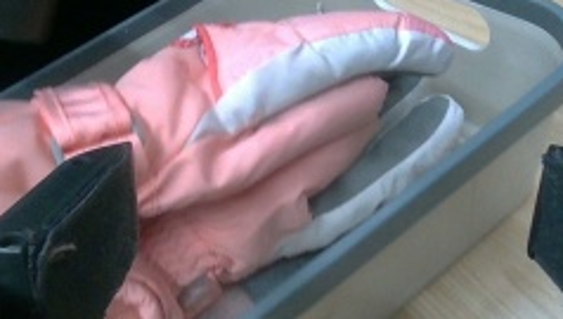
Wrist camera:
Prompt: Would you say pixel (457, 237) is behind the bin seen at (445, 178), depth-wise, from the camera's view? Write 1 for yes and 0 for no.
Response: 1

Prompt: Would you say pixel (169, 152) is behind pixel (315, 194), depth-wise, from the camera's view? Write 1 for yes and 0 for no.
Response: 0

Prompt: Would you say pixel (386, 301) is behind pixel (306, 306), depth-wise, from the camera's view? Write 1 for yes and 0 for no.
Response: 1

Prompt: I'm wondering how far the gloves seen at (256, 116) is from the bin seen at (445, 178).
Response: 6.5 cm

Prompt: From the camera, how far is the gloves seen at (256, 116)?
Response: 17.4 cm

Prompt: Check: pixel (235, 280) nearer than 10 cm to camera? Write 1 for yes and 0 for no.
Response: 0

